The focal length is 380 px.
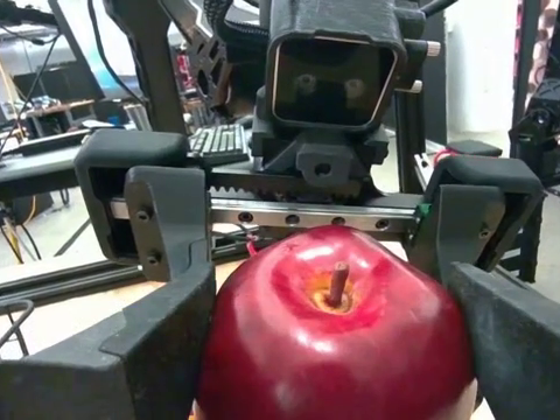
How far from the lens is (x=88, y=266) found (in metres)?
0.62

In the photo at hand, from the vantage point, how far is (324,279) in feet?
0.32

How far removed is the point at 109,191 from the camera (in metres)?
0.15

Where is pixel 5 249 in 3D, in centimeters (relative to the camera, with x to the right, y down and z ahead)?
(-224.4, 32.0, 318.2)

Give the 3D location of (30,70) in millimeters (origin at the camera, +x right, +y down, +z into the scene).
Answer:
(-2877, -1614, 4502)

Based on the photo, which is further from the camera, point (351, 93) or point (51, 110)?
point (51, 110)

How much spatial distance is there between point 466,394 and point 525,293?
0.03 meters

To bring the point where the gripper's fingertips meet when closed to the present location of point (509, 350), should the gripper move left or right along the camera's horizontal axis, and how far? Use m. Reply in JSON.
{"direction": "right", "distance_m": 0.032}

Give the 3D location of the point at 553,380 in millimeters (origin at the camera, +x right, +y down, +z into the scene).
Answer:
(49, 31, 64)

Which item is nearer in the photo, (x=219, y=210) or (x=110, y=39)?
(x=219, y=210)

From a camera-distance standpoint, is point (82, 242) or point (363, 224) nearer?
point (363, 224)

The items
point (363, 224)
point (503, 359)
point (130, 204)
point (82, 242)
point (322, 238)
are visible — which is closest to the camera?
point (503, 359)

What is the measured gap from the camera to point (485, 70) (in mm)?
3494

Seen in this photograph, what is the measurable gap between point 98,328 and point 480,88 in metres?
4.22

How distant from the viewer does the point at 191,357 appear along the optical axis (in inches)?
3.39

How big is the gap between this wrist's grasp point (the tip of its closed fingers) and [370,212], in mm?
64

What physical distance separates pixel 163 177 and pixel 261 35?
12.3cm

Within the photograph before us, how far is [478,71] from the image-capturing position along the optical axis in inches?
139.51

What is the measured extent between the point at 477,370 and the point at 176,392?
6.9 cm

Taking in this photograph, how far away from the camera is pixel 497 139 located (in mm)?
3406

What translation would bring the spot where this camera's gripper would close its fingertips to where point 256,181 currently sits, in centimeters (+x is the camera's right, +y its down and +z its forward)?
(-2.6, -3.2, 5.2)

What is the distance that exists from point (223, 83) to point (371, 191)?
0.13m

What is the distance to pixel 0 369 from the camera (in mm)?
39

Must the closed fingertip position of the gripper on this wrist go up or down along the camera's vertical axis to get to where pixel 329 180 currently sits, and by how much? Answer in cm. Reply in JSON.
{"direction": "up", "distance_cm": 3.2}

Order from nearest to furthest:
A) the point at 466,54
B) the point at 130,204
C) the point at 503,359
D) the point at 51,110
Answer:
the point at 503,359, the point at 130,204, the point at 466,54, the point at 51,110

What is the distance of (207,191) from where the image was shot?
14.1 centimetres

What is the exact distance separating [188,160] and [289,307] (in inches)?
3.49
